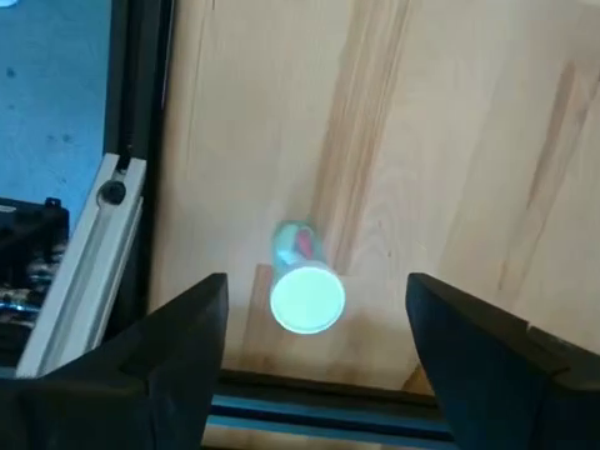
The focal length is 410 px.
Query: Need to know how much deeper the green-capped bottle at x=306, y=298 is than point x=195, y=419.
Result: approximately 7 cm
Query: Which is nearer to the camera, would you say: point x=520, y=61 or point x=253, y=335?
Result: point x=520, y=61
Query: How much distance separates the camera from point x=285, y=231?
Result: approximately 20 cm
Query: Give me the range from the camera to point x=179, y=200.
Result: approximately 20 cm
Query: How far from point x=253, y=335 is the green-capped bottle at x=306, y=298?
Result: approximately 9 cm
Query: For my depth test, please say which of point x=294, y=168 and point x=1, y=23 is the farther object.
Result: point x=1, y=23
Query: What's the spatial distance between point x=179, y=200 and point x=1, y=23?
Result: approximately 70 cm
